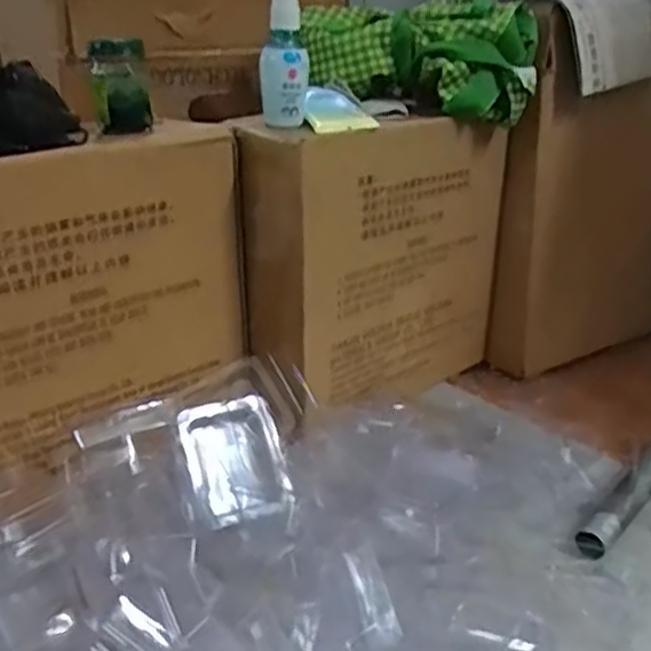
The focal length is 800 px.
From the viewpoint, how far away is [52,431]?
1.983 feet

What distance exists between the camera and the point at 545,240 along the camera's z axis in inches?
32.07

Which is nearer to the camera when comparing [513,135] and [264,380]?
[264,380]

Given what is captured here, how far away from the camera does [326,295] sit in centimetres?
66.8

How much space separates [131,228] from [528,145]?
413mm

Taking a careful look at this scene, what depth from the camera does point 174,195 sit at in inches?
24.21

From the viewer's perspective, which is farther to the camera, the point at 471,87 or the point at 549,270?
the point at 549,270

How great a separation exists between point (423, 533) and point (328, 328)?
19.6 cm

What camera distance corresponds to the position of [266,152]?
671 mm

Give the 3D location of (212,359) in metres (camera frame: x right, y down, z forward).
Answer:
(-0.098, 0.030, 0.689)

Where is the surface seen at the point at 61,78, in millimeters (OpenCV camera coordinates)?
(-262, -245, 794)

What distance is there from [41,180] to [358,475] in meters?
0.312

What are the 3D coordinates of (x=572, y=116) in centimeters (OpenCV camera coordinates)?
(24.1, -20.4, 76.8)

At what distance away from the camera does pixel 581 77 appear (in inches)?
29.39

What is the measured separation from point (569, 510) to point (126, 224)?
402mm

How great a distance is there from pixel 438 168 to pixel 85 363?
35.7cm

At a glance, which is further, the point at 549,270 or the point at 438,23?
the point at 549,270

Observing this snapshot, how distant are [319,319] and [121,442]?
0.651ft

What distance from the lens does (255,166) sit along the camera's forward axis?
26.44 inches

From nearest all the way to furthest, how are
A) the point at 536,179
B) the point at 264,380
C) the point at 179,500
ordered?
the point at 179,500 → the point at 264,380 → the point at 536,179

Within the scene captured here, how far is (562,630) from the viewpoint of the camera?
49.4cm

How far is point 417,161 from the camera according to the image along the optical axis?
70.4 centimetres

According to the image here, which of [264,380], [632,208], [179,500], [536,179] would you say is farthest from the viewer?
[632,208]
